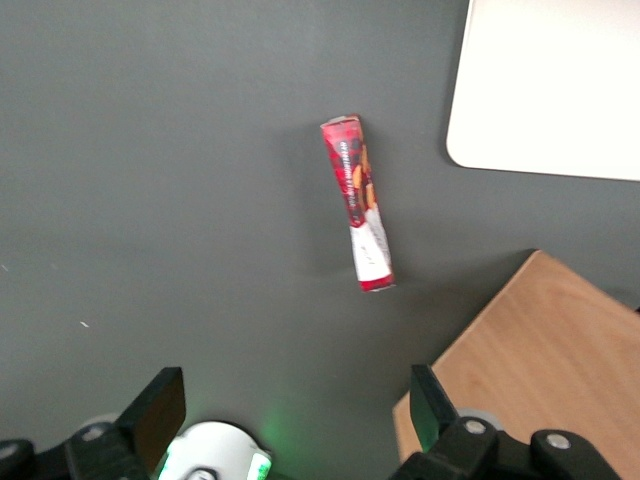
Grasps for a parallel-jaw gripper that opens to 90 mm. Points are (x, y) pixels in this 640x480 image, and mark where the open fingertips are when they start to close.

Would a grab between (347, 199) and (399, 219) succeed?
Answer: No

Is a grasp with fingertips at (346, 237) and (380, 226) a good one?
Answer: Yes

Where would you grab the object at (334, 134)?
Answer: [[330, 211], [380, 193]]

